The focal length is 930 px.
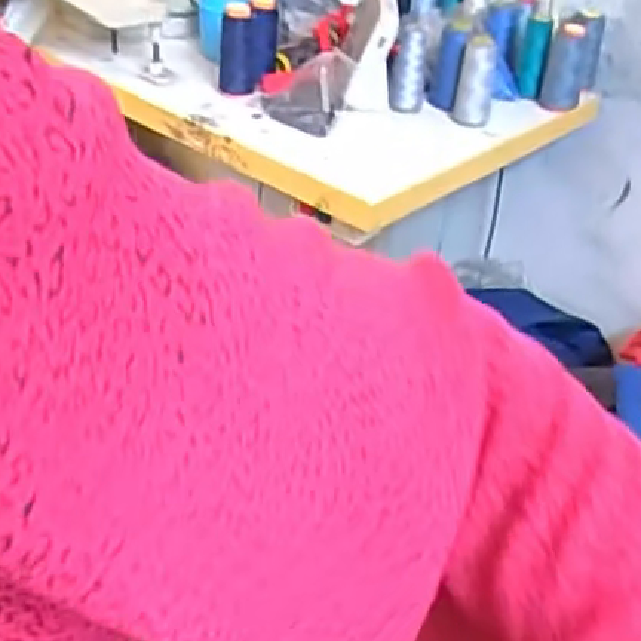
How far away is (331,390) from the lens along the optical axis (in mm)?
229

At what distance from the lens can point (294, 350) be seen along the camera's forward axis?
0.219 metres

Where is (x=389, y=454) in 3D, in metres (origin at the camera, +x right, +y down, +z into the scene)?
(0.018, 0.035, 0.241)

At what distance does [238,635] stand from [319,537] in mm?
37

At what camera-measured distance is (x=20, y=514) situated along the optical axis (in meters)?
0.149

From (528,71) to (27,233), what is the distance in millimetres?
1198

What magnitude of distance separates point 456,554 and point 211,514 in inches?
3.61

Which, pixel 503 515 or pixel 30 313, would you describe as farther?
pixel 503 515

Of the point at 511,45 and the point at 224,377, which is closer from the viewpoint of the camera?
the point at 224,377

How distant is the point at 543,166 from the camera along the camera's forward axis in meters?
1.451

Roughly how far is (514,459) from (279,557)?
0.078 metres

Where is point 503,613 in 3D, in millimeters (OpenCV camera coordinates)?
(52, 84, 259)

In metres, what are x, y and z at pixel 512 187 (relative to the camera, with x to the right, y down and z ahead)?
(0.309, -0.213, 1.473)

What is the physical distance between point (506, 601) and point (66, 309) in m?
0.156

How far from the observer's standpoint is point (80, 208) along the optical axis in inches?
6.37

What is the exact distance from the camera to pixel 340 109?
1.179 metres

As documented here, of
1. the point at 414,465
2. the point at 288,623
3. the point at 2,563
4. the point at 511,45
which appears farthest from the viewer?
the point at 511,45

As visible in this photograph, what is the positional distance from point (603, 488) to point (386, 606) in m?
0.068

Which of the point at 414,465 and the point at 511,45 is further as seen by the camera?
the point at 511,45

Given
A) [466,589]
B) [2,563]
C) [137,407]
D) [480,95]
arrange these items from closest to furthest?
[2,563], [137,407], [466,589], [480,95]

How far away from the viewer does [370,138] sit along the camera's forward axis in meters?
1.232

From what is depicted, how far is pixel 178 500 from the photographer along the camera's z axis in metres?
0.196

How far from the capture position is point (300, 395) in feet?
0.724
